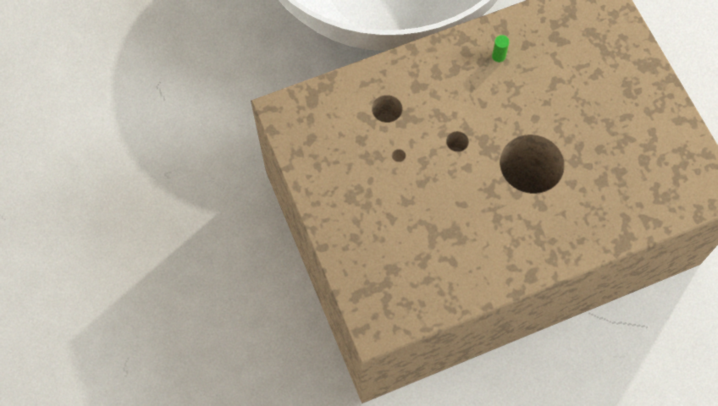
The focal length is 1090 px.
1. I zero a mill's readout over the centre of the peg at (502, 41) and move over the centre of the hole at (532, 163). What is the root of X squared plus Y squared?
Roughly 4.1 centimeters
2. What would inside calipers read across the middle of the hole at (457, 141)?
Roughly 0.7 centimeters
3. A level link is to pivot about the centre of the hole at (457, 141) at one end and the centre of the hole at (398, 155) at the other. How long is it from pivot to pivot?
Roughly 2.0 centimeters
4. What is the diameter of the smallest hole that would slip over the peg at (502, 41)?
Roughly 0.5 centimeters
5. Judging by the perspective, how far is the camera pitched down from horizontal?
Roughly 68 degrees
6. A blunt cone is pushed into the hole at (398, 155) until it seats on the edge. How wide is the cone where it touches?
Roughly 0.5 centimeters
